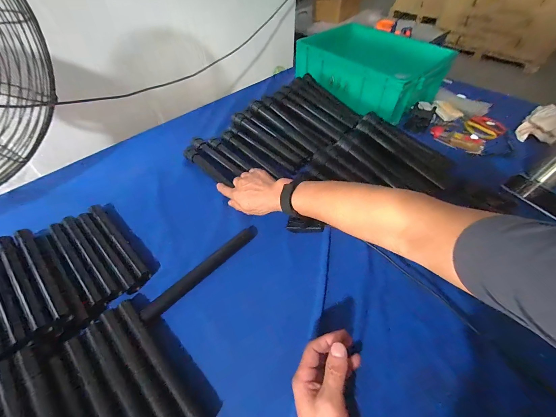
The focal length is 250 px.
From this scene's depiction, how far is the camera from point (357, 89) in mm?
751

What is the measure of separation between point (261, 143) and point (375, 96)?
0.356 m

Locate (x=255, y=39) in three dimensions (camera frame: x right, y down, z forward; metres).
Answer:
(-0.096, -0.720, 1.055)

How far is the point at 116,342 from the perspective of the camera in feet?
1.206

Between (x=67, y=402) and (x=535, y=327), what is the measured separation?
0.510m

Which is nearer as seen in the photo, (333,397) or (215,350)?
(333,397)

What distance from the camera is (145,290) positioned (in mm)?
424

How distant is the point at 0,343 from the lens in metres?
0.345

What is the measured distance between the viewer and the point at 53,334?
14.26 inches

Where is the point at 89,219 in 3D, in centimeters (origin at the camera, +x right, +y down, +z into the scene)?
(-39.2, 2.4, 51.4)

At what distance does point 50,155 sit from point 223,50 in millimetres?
733

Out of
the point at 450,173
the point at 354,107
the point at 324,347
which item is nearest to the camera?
the point at 324,347

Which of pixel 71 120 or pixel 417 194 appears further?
pixel 71 120

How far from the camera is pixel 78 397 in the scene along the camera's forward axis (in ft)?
1.053

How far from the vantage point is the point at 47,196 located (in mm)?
583

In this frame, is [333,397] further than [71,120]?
No

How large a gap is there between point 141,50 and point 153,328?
0.955 meters

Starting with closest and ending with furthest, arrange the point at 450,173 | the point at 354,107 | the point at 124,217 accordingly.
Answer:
the point at 124,217 → the point at 450,173 → the point at 354,107

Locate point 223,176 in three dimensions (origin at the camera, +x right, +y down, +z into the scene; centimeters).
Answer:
(-12.9, -7.5, 59.1)

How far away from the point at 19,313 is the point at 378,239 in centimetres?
53.8

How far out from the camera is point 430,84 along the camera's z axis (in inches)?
31.20

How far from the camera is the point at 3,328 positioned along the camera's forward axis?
1.172 ft

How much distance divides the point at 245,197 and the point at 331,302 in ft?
0.811
